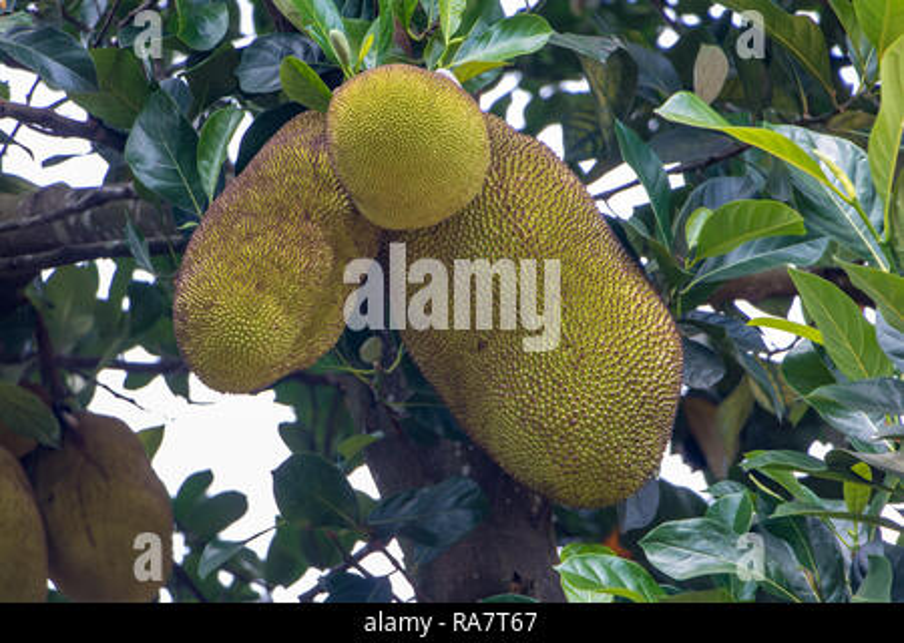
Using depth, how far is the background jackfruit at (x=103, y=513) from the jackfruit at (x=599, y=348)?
0.81 m
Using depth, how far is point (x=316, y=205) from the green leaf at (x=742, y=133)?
0.52 m
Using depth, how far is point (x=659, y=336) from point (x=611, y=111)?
0.44 m
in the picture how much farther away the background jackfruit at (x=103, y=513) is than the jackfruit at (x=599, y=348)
0.47 m
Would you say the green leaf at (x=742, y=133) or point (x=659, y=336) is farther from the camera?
point (x=659, y=336)
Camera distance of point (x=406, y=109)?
1.84 m
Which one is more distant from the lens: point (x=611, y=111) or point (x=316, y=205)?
point (x=611, y=111)
